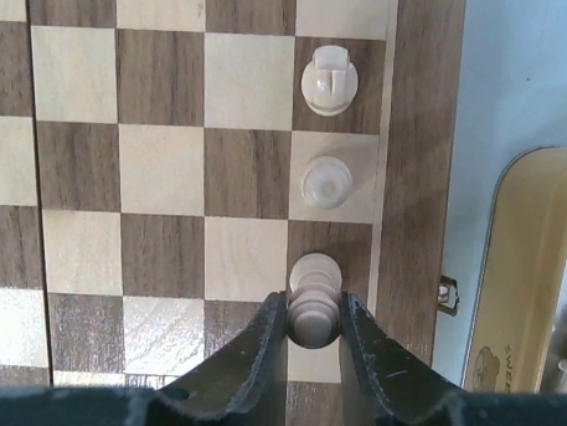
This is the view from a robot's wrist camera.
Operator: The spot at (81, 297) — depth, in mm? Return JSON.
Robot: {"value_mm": 179}
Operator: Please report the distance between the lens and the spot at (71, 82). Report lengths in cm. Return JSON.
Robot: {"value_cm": 16.9}
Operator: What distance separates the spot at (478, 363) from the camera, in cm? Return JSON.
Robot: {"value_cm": 18.3}
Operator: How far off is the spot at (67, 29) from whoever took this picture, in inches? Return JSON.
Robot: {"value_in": 6.6}
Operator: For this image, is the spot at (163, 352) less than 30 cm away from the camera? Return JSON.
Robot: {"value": true}
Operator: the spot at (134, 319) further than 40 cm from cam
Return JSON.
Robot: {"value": false}
